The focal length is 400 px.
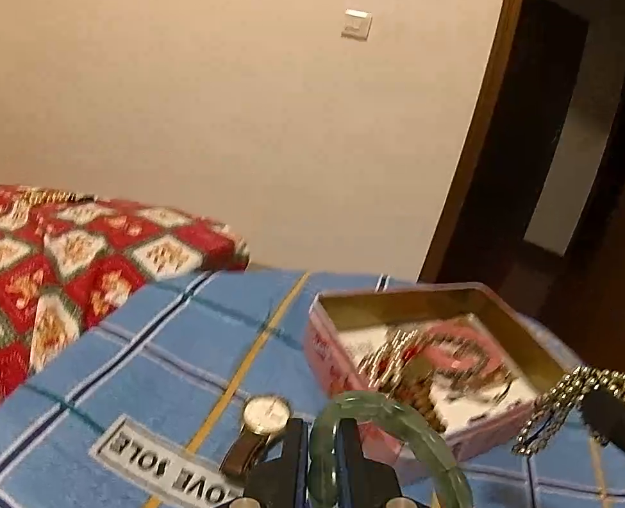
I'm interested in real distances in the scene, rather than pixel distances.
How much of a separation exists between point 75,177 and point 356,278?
1.576 meters

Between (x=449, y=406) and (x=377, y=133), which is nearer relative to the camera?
(x=449, y=406)

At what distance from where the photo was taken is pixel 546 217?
2843mm

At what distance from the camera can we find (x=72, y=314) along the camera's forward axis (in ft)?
1.029

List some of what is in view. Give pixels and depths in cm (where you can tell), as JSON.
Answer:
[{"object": "bangle", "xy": [441, 465]}, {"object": "watch", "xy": [265, 417], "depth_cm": 24.4}]

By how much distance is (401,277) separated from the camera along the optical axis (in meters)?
1.501

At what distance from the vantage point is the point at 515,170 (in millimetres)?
2715

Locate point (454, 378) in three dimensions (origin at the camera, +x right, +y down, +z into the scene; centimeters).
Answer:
(12.7, 10.7, 32.1)

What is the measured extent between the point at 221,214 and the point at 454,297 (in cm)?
123.5

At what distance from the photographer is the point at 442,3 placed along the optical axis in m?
1.091

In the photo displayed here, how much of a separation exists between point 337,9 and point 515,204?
89.63 inches

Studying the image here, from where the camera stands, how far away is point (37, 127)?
143.5cm

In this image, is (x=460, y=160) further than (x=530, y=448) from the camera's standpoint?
Yes

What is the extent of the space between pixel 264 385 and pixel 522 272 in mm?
2993

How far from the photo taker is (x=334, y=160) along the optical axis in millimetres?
1366

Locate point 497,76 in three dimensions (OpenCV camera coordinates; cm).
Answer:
(61.2, -63.4, 114.5)

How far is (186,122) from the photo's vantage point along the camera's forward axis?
1374mm

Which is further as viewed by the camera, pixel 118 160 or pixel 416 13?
pixel 118 160
